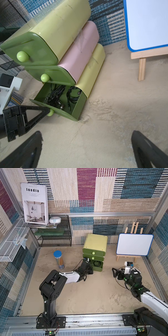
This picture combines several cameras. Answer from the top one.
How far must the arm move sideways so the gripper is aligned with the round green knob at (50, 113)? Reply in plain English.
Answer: Something like 118 millimeters left.
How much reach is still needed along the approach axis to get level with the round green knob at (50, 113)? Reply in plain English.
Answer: 166 millimeters along the approach axis.
